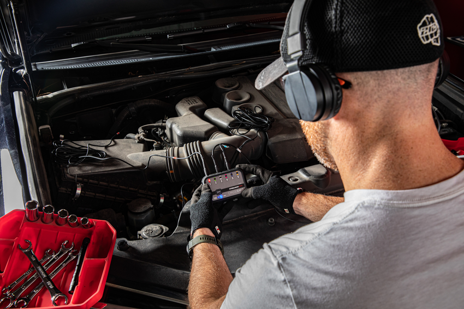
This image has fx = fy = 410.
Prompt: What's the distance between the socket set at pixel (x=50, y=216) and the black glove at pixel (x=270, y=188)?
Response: Somewhere around 55.5 centimeters.

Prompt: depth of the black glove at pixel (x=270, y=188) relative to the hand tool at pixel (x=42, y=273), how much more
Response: Around 24.2 centimeters, I think.

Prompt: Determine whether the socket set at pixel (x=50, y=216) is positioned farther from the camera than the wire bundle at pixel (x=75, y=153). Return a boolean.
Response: False

